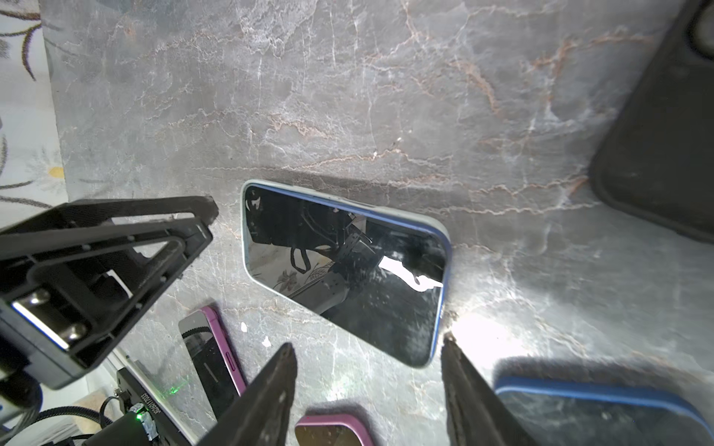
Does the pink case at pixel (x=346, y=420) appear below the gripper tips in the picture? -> Yes.
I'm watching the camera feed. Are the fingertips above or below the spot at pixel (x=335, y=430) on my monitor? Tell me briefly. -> In the frame, the fingertips are above the spot at pixel (x=335, y=430).
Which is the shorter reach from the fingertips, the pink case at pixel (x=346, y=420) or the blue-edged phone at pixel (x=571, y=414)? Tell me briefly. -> The blue-edged phone.
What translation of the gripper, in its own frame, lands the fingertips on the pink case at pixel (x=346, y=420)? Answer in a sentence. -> It's 1.3 cm left, 10.8 cm down and 3.3 cm forward in the gripper's frame.
